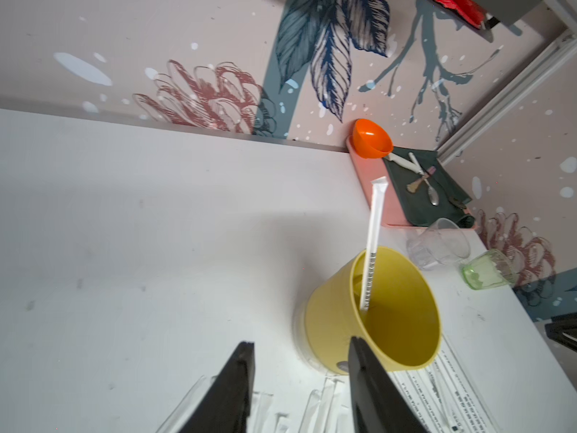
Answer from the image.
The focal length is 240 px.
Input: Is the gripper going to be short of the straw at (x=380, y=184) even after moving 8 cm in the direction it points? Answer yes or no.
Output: Yes.
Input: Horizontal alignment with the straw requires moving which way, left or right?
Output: Right.
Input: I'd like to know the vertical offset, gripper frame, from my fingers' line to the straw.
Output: Up by 0.6 cm.
